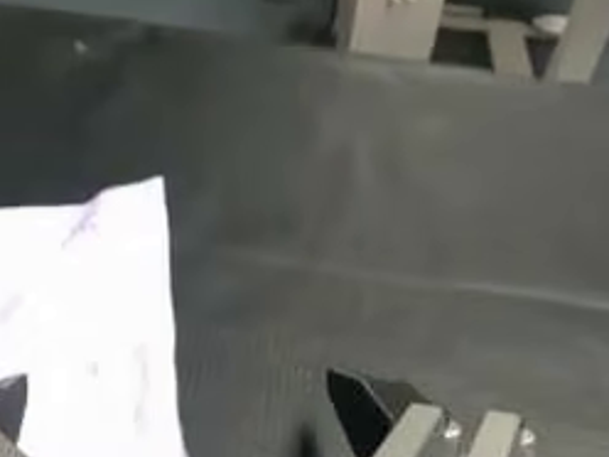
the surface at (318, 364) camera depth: 0.255 meters.
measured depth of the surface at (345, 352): 0.259 meters.
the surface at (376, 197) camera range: 0.309 meters.
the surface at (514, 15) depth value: 1.969 meters.
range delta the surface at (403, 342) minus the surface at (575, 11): -1.039 meters.
